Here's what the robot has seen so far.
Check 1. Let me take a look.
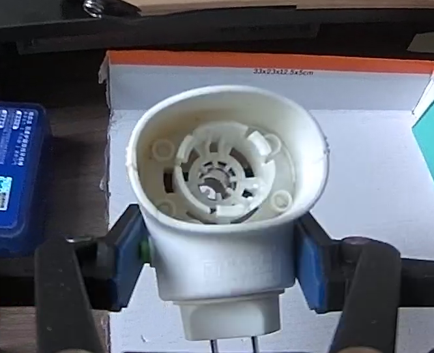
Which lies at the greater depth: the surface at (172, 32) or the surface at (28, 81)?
surface at (28, 81)
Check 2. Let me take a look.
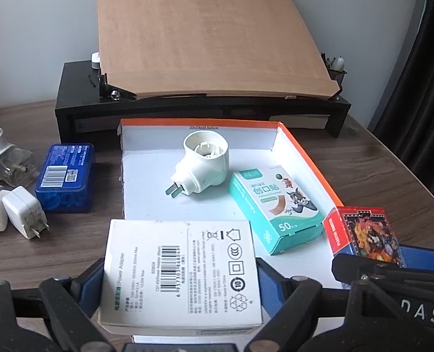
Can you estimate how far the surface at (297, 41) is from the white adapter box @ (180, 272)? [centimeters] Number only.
49.5
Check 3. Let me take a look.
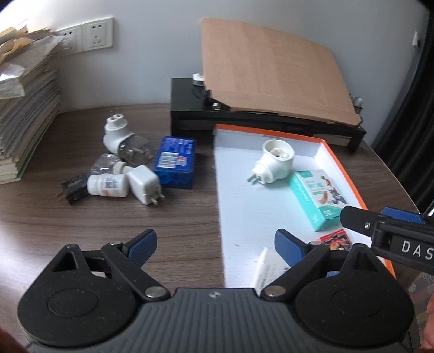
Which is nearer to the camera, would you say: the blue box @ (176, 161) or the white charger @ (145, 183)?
white charger
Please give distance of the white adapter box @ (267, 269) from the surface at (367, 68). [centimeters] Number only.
77.7
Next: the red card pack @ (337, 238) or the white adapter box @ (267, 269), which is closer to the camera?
white adapter box
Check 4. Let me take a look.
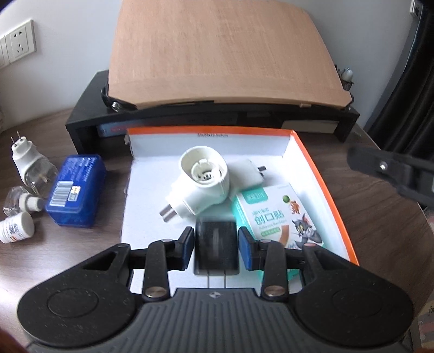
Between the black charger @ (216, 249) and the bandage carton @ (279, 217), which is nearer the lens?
black charger
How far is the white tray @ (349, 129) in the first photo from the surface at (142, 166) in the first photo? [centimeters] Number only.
24.0
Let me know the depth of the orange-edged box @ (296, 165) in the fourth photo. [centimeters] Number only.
26.7
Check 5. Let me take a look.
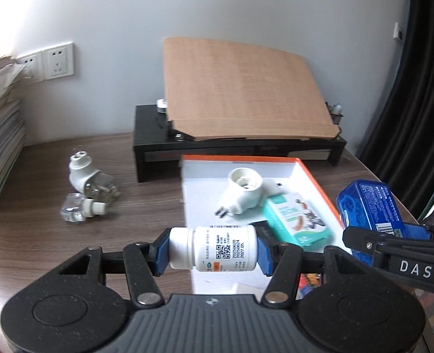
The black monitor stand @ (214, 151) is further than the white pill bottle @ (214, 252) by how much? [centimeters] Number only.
27.5
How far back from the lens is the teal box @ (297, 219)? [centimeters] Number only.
30.3
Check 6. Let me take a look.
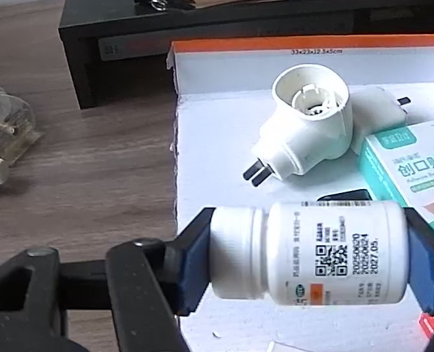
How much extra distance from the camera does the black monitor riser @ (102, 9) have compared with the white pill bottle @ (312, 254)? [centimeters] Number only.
22.0
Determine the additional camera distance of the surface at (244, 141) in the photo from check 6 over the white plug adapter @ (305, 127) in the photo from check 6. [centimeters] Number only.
5.9
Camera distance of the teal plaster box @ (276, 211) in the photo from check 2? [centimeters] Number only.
29.1
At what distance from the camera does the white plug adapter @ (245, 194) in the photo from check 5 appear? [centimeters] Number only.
31.2
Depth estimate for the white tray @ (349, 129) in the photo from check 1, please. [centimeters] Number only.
33.1
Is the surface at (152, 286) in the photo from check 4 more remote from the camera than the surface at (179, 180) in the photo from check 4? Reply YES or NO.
NO
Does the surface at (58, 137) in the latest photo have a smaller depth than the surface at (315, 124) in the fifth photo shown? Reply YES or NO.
YES
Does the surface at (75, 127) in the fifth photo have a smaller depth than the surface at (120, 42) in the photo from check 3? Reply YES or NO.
NO
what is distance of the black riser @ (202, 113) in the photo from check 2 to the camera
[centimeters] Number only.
40.1
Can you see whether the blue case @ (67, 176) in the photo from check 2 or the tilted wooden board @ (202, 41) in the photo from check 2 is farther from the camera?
tilted wooden board
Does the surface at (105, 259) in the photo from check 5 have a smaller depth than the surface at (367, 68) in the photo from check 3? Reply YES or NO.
YES
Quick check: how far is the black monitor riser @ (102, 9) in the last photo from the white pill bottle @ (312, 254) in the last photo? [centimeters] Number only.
28.5
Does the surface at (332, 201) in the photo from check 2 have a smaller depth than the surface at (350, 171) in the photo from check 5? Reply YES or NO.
YES
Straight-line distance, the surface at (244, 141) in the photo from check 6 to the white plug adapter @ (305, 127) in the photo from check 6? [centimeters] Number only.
6.8
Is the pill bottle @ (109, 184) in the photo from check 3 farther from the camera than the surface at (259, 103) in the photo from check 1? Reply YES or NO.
YES
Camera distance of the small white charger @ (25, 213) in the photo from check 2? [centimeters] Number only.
22.4
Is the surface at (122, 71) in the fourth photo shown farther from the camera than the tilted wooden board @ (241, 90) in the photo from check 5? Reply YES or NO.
NO
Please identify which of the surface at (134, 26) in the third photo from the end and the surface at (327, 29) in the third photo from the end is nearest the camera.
surface at (134, 26) in the third photo from the end
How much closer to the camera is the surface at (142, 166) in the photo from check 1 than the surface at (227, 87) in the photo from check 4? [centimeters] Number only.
10.5
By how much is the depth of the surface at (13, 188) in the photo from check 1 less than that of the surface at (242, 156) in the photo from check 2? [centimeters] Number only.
17.6
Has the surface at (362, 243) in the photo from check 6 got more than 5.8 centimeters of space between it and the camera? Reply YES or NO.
YES
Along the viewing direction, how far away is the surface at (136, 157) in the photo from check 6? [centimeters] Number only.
35.1
